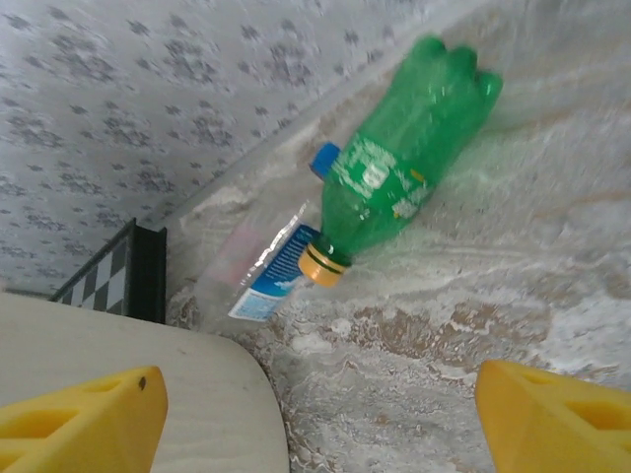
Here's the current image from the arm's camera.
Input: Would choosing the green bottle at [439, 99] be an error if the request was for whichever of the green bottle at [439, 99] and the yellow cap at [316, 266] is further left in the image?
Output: Yes
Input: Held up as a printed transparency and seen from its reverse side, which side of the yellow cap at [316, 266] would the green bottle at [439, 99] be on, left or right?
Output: Left
